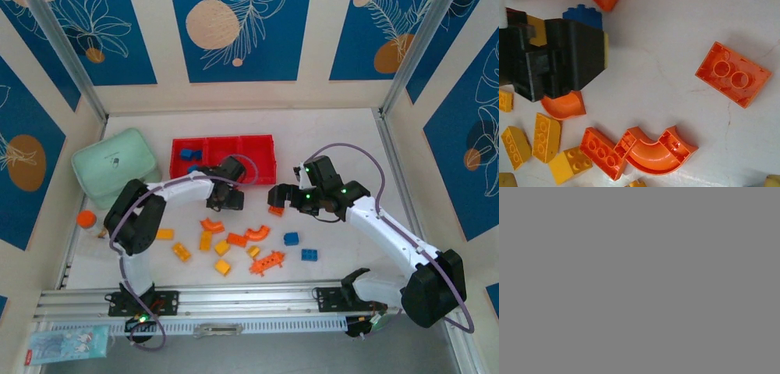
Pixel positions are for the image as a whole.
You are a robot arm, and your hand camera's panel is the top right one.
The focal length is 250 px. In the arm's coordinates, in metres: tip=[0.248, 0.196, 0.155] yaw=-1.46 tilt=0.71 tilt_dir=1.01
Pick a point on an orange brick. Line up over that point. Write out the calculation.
Orange brick: at (732, 76)
Spot straight below the gripper: (732, 130)
Offset right in the picture: about 0.004 m
Offset up in the picture: about 0.046 m
Picture right, in the arm's axes = (cos(yaw), sin(yaw)) = (cos(-1.46), sin(-1.46)) = (0.111, -0.994)
Picture up, in the arm's axes = (-sin(yaw), cos(yaw)) = (0.994, 0.111)
Move = offset right * picture right + offset up * picture up = 0.004 * (0.111, -0.994) + 0.046 * (0.994, 0.111) = (0.046, 0.001) m
Target = tip + move = (0.248, 0.196) + (0.046, 0.001) = (0.294, 0.197) m
Distance to move = sqrt(0.046^2 + 0.001^2) = 0.046 m
Lined up to begin with (within 0.02 m)? 0.046 >= 0.02, so no
